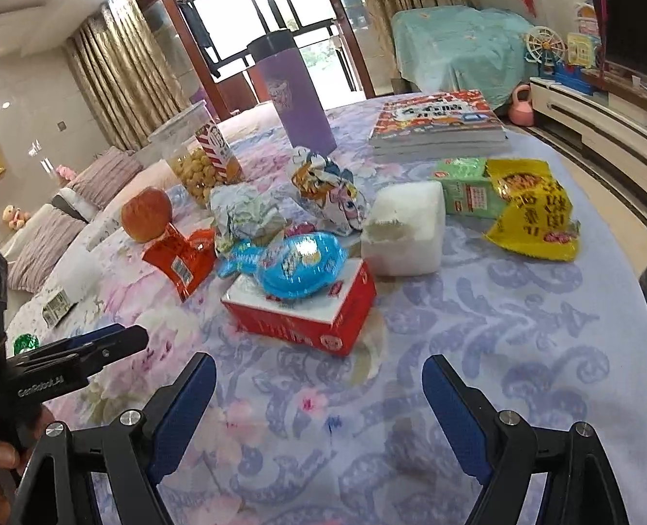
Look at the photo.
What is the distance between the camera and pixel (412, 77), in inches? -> 69.0
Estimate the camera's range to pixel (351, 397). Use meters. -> 0.137
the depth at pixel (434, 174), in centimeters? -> 21.6
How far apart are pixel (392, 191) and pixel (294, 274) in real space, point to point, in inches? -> 4.1
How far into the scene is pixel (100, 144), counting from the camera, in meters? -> 2.033
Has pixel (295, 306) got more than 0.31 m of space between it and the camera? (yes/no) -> No.
